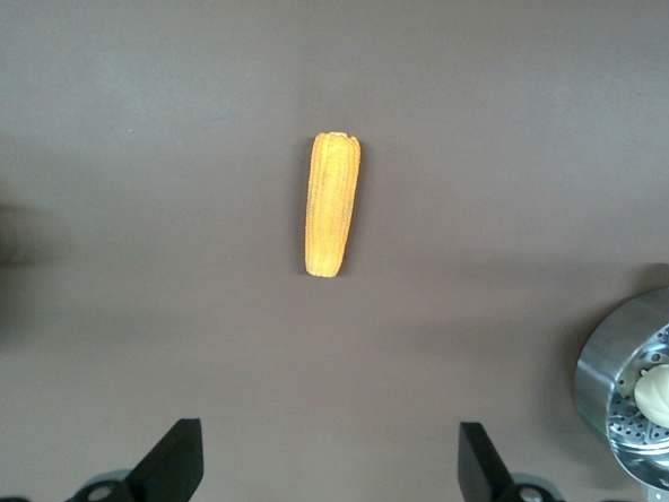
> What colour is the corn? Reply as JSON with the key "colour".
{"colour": "yellow"}
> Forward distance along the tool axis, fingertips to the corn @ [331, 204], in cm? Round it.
31
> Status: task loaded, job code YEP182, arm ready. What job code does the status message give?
YEP182
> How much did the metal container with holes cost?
I can't tell its price from the photo.
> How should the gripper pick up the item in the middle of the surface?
Close the jaws gently across its narrow sides, near the middle of its length.
